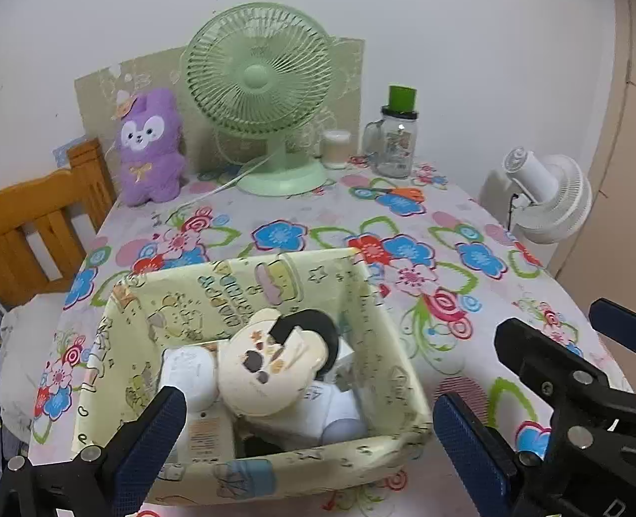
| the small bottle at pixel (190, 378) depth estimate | 0.193 m |
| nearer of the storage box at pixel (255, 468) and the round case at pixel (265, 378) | the storage box |
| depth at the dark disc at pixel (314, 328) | 0.214 m |
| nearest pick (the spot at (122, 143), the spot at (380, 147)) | the spot at (122, 143) |
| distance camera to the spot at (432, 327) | 0.300 m |
